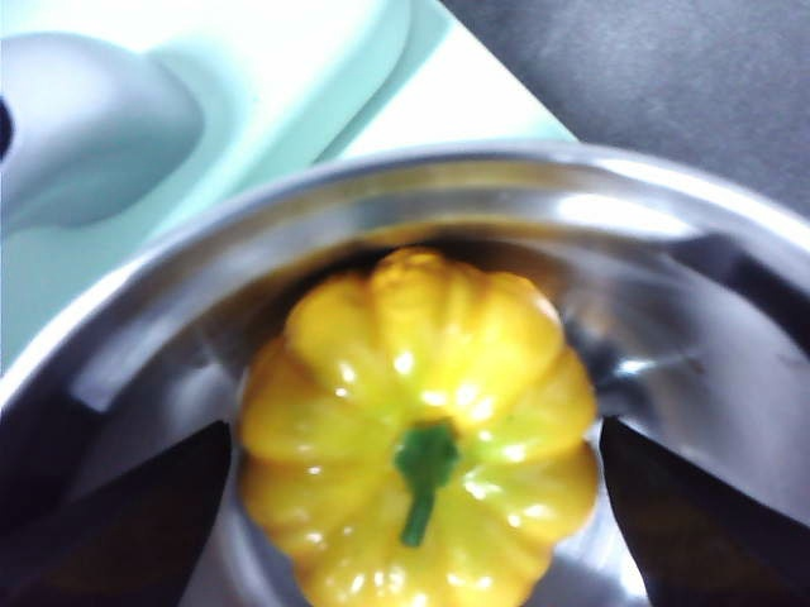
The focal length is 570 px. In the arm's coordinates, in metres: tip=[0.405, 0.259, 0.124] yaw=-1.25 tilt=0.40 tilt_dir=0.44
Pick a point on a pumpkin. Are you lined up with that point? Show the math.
Pumpkin: pixel (424, 495)
Going straight down, the gripper lands at: (419, 438)
Gap right in the picture ≈ 0.001 m
Gap up in the picture ≈ -0.006 m
Picture right, in the arm's axes = (cos(yaw), sin(yaw)) = (cos(-1.25), sin(-1.25)) = (0.315, -0.949)
Picture up, in the arm's axes = (-sin(yaw), cos(yaw)) = (0.949, 0.315)
Move = gap right · picture right + gap up · picture up = 0.001 · (0.315, -0.949) + (-0.006) · (0.949, 0.315) = (-0.005, -0.003) m
Target = tip + move = (0.405, 0.259) + (-0.005, -0.003) = (0.400, 0.256) m
Length of the move = √((-0.005)² + (-0.003)²) = 0.006 m
Lined up (within 0.02 m)? 0.006 < 0.02, so yes
